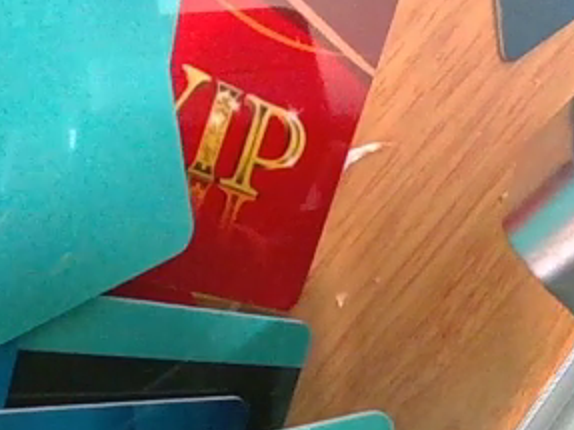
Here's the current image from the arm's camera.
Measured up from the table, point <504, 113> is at 0.0 centimetres.
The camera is 7.4 centimetres above the table.
